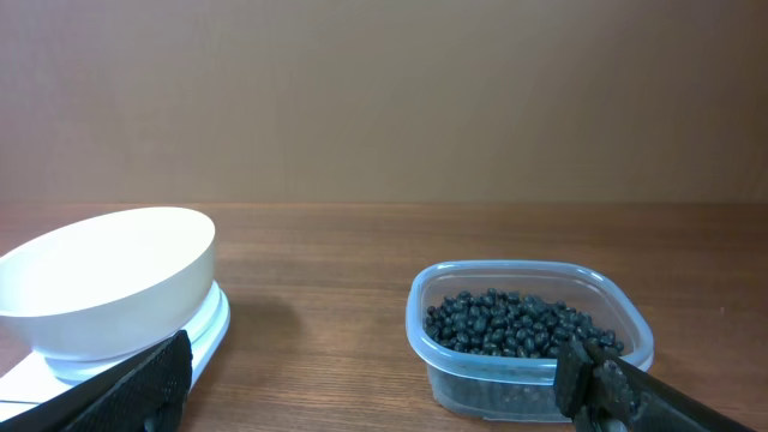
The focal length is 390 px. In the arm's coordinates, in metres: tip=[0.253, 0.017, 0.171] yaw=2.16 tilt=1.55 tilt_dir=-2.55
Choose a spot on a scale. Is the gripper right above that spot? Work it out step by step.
Scale: at (41, 377)
Going straight down, the gripper lands: below the picture
Offset right in the picture ≈ -0.272 m
Offset up in the picture ≈ 0.146 m
Picture right, in the arm's axes = (cos(yaw), sin(yaw)) = (cos(2.16), sin(2.16)) = (-0.556, 0.831)
Picture up, in the arm's axes = (-sin(yaw), cos(yaw)) = (-0.831, -0.556)
Move = offset right × picture right + offset up × picture up = -0.272 × (-0.556, 0.831) + 0.146 × (-0.831, -0.556) = (0.030, -0.307) m
Target = tip + move = (0.253, 0.017) + (0.030, -0.307) = (0.283, -0.290) m
Length of the move = √(0.030² + (-0.307)²) = 0.308 m
Lined up (within 0.02 m)? 0.308 ≥ 0.02, so no
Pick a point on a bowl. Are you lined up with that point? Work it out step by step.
Bowl: at (105, 282)
Going straight down, the gripper lands: below the picture
Offset right in the picture ≈ -0.271 m
Offset up in the picture ≈ 0.235 m
Picture right, in the arm's axes = (cos(yaw), sin(yaw)) = (cos(2.16), sin(2.16)) = (-0.556, 0.831)
Picture up, in the arm's axes = (-sin(yaw), cos(yaw)) = (-0.831, -0.556)
Move = offset right × picture right + offset up × picture up = -0.271 × (-0.556, 0.831) + 0.235 × (-0.831, -0.556) = (-0.045, -0.356) m
Target = tip + move = (0.253, 0.017) + (-0.045, -0.356) = (0.208, -0.339) m
Length of the move = √((-0.045)² + (-0.356)²) = 0.359 m
Lined up (within 0.02 m)? 0.359 ≥ 0.02, so no
